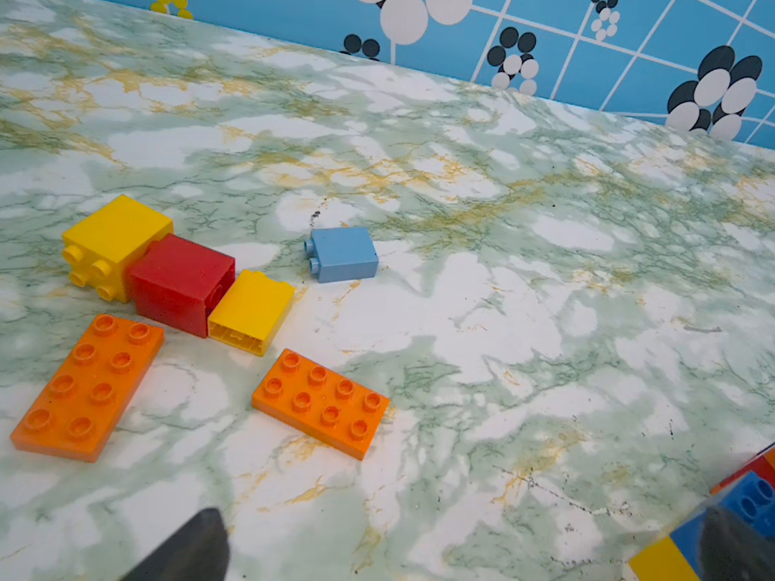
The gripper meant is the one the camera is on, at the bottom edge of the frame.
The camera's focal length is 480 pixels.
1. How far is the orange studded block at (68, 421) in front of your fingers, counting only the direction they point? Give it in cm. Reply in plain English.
The orange studded block at (68, 421) is 9.5cm ahead.
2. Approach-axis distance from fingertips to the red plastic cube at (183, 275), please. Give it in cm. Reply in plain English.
16.1cm forward.
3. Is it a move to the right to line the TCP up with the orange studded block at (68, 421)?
no
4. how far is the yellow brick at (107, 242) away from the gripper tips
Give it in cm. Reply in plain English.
Something like 24.7cm.
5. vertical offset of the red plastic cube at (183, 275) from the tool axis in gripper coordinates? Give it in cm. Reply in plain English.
Move the gripper 3.3cm down.
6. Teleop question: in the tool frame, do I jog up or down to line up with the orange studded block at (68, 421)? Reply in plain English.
It's down in the gripper's frame.
